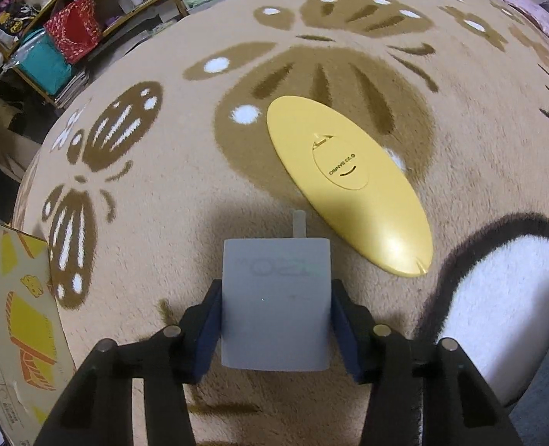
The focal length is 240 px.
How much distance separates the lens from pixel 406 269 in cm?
10.9

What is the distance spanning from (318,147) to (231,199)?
0.203ft

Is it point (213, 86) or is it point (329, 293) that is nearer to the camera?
point (329, 293)

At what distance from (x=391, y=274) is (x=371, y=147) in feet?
0.24

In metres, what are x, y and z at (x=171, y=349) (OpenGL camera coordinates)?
(-0.034, -0.041, -0.065)

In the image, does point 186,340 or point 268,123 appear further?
point 268,123

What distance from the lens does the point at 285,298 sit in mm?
97

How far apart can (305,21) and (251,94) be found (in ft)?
0.43

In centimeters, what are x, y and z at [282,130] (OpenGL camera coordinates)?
(0.5, 6.0, -14.7)

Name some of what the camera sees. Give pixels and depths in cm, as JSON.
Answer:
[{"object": "yellow oval remote", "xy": [347, 183], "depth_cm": 12.6}, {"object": "white charger plug", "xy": [276, 308], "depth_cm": 9.6}, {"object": "patterned tan carpet", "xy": [161, 183], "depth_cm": 16.1}]

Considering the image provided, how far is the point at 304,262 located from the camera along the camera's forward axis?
0.328ft

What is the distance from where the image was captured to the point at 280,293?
0.10 m

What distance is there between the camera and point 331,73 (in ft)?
0.52

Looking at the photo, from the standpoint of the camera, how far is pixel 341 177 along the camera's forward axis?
0.13 m

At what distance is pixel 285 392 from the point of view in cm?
10.5

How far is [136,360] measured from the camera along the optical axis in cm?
6.1

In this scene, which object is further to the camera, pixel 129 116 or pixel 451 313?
pixel 129 116

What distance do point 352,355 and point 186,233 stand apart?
118 mm
